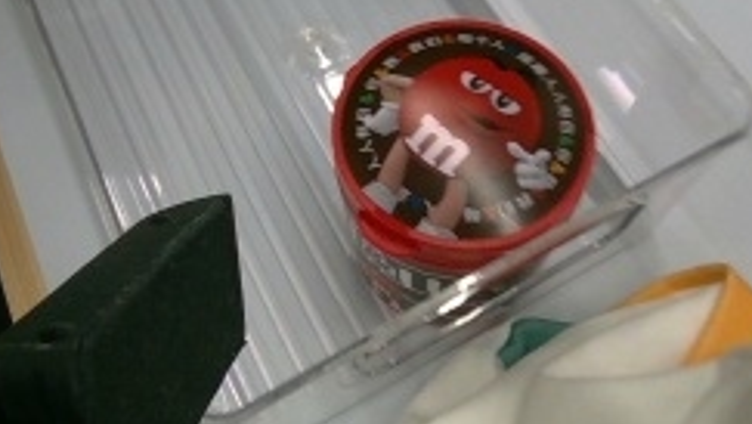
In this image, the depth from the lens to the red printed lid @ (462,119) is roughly 16 cm.
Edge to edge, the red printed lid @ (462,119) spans 6 cm.
